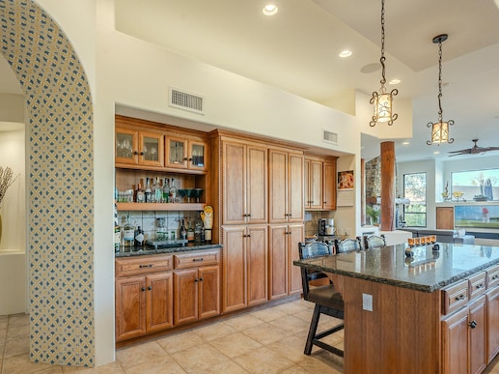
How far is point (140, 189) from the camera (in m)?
3.398
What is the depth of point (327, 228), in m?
5.297
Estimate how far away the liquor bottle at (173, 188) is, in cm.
365.4
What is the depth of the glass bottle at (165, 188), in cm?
360.9
